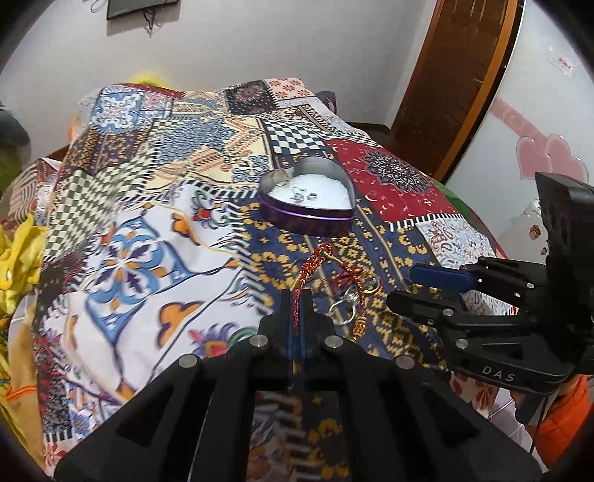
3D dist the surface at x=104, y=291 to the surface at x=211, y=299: 0.078 m
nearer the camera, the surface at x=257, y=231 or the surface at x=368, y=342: the surface at x=368, y=342
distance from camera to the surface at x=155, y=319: 0.111 m
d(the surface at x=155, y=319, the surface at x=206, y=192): 0.148 m
